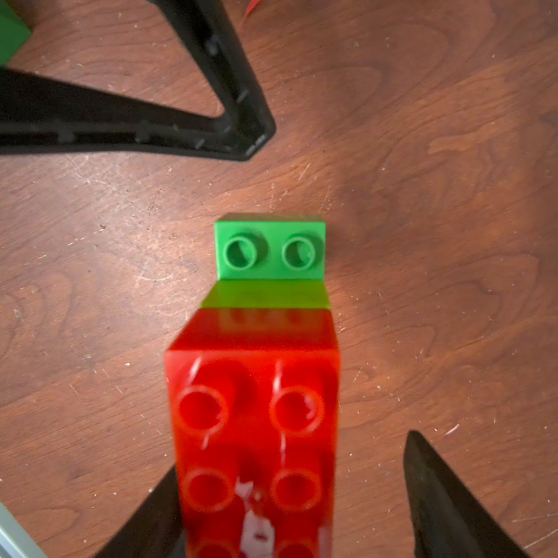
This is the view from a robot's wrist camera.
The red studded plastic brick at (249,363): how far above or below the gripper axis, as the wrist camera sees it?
Up by 5.0 centimetres.
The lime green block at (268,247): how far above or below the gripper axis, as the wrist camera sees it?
Up by 5.6 centimetres.
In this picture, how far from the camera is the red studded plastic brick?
5.5 centimetres.
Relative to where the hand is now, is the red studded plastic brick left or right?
Left.
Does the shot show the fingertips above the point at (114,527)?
Yes.
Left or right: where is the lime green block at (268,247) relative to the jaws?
Left.
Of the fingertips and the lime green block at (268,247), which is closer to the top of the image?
The lime green block at (268,247).
